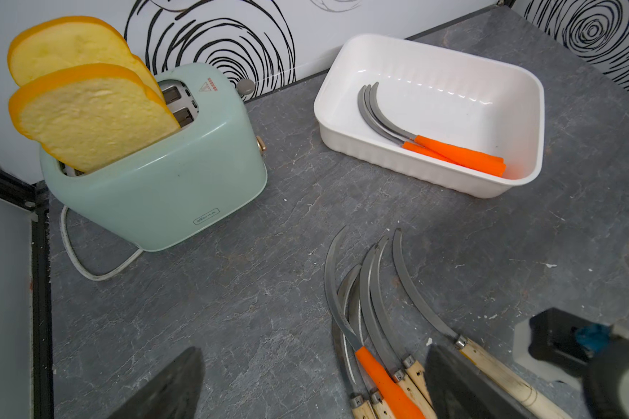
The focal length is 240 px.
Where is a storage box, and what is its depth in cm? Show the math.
Position in the image: (531, 112)
Edges: (320, 88), (543, 142)
Size in pixels = sqrt((543 - 320)^2 + (142 - 88)^2) = 229 px
Physical size ≈ 35.3 cm
Depth = focal length * physical size / size in pixels = 240 * 35.3 / 229 = 37.0 cm
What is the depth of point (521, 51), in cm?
55.3
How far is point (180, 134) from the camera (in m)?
0.263
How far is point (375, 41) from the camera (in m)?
0.473
